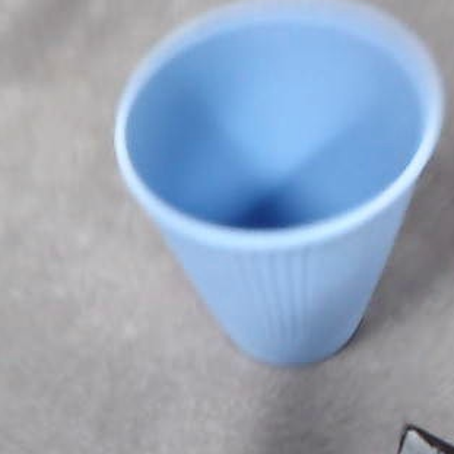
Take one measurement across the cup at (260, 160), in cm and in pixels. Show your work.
Real size ≈ 8.0 cm
Opposite edges: (120, 101), (402, 221)
Apparent size = √((402 - 120)² + (221 - 101)²) = 306 px
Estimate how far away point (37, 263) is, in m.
0.296
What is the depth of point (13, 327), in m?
0.282
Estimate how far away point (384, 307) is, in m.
0.251
